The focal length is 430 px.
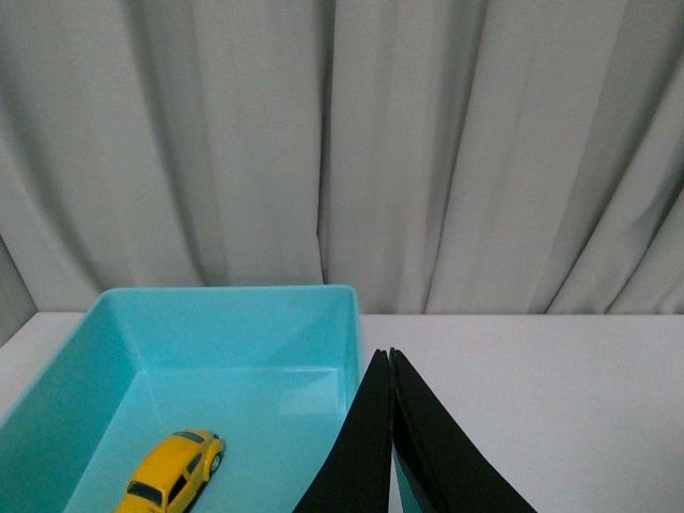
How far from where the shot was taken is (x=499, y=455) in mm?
373

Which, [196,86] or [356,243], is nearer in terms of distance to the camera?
[196,86]

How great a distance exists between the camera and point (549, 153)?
401mm

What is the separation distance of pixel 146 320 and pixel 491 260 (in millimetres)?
366

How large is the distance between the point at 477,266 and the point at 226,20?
0.346 metres

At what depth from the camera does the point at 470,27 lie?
1.178 feet

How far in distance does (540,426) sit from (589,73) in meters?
0.320

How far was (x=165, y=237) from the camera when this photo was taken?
0.451 meters

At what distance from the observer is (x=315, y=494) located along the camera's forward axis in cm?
6.0

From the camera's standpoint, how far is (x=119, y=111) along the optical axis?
1.235 ft

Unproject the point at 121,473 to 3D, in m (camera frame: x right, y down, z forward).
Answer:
(-0.182, 0.175, 0.350)

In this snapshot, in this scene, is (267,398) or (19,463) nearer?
(19,463)

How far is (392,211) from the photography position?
1.461 feet

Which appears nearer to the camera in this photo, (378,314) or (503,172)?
(503,172)

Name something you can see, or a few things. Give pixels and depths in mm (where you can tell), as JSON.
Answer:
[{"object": "yellow beetle toy", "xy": [170, 477], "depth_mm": 301}, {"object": "turquoise box", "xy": [230, 302]}]

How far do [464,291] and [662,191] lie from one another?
22.4 cm

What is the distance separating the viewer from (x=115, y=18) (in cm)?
33.7

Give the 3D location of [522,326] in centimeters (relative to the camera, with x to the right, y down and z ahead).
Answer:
(21.9, 7.7, 51.6)
